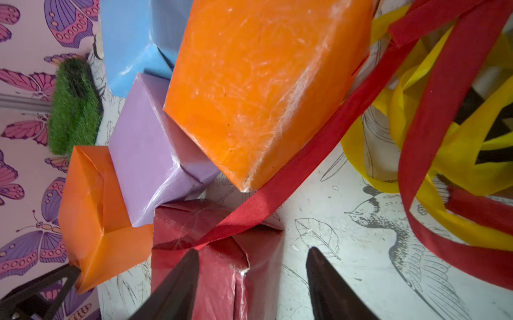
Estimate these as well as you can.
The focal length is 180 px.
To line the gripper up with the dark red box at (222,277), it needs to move 1 inch left.
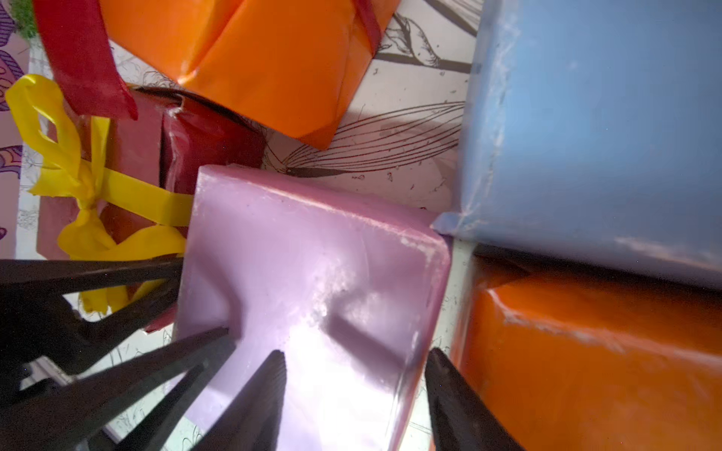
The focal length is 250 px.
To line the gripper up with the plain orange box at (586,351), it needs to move 3 inches right.
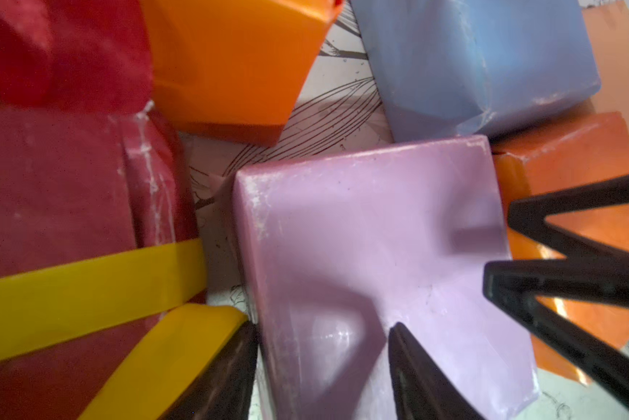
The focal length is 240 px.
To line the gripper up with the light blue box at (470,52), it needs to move 3 inches right.
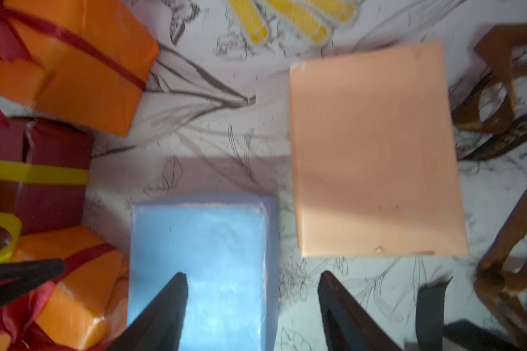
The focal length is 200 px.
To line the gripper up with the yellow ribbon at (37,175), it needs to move 10 inches left.
